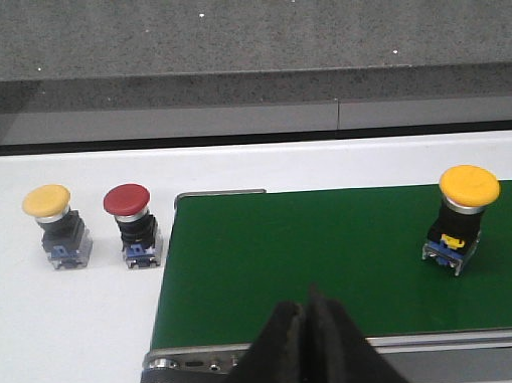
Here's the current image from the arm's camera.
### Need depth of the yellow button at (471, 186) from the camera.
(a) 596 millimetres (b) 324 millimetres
b

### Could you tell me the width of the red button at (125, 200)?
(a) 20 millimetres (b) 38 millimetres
b

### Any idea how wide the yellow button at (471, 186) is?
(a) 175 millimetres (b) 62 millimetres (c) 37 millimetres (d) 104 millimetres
c

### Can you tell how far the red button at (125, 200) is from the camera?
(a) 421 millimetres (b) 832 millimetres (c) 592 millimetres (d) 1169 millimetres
a

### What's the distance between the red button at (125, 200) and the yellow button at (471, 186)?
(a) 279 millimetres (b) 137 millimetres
a

